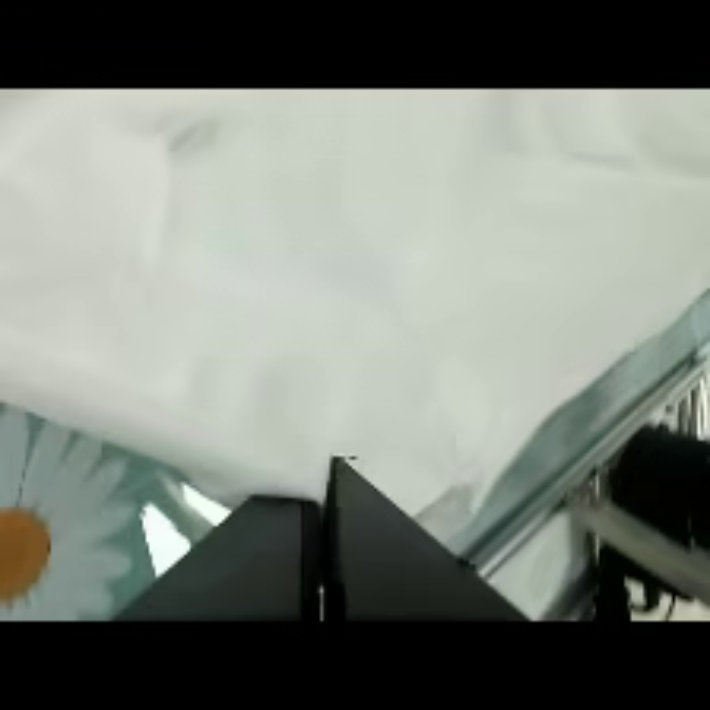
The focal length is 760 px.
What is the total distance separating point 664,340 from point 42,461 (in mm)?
629

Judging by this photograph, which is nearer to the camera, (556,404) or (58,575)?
(58,575)

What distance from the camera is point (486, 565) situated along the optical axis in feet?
1.898

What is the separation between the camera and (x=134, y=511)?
0.366 metres

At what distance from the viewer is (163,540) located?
380 millimetres

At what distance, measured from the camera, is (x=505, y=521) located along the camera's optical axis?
1.988 ft

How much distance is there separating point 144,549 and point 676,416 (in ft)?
2.085

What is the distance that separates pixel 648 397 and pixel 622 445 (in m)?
0.084

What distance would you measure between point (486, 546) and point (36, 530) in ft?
1.196

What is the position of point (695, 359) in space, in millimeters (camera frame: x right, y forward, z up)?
(398, 831, 8)

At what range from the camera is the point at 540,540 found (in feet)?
2.060

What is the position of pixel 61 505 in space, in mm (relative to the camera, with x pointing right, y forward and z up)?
(-120, 339, -62)

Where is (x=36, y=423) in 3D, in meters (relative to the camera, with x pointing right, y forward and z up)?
(-0.124, 0.321, -0.024)

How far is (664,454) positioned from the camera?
0.670 meters

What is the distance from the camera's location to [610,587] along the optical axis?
700 millimetres

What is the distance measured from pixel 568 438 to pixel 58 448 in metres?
0.458

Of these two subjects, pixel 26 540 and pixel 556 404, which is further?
pixel 556 404

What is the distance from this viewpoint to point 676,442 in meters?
0.679

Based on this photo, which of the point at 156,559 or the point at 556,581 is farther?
the point at 556,581

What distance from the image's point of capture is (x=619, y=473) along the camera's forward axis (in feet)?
2.260

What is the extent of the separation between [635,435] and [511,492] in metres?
0.177
